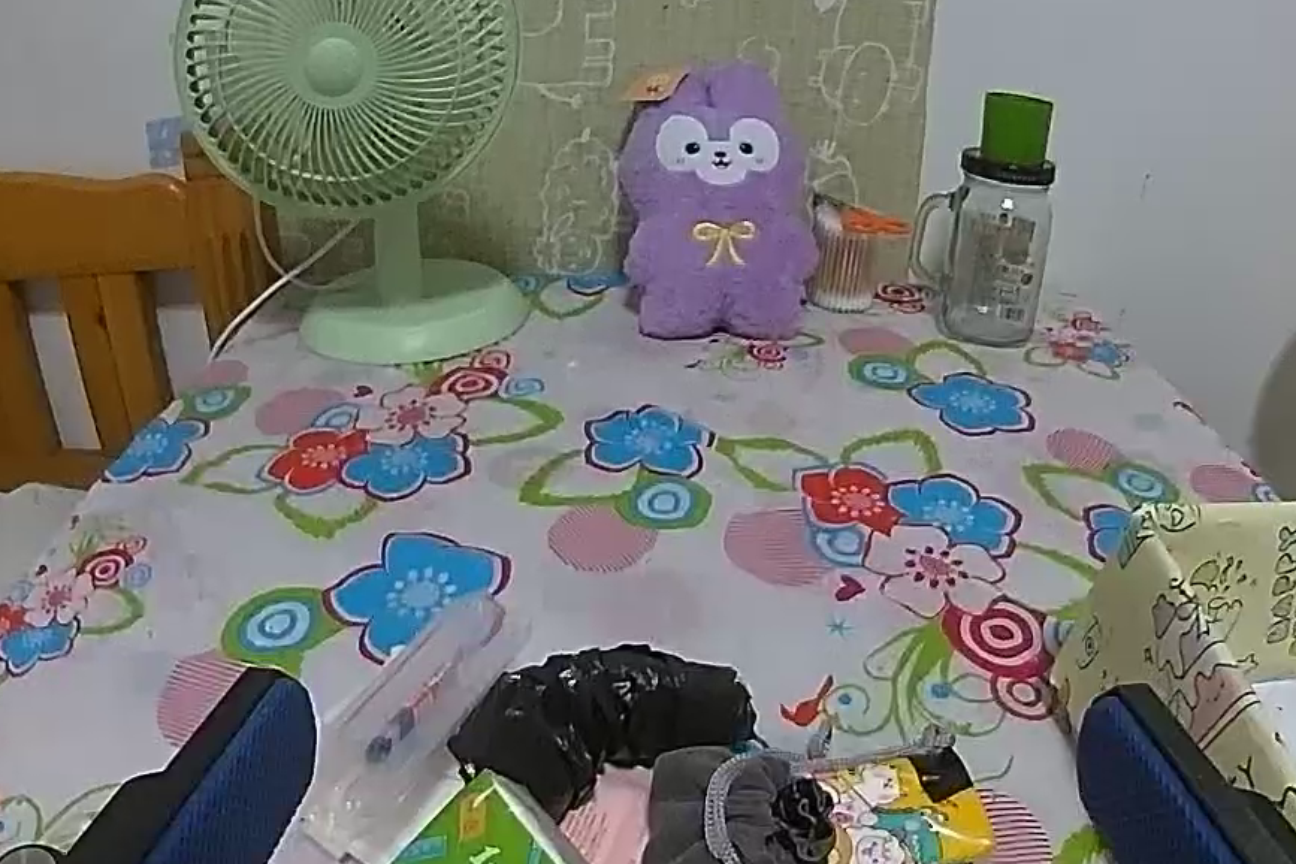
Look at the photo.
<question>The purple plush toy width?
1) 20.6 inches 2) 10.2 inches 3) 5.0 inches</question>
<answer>3</answer>
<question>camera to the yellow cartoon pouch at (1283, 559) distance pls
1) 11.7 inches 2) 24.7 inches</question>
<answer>1</answer>
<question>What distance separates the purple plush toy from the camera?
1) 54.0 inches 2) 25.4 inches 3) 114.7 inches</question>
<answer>2</answer>
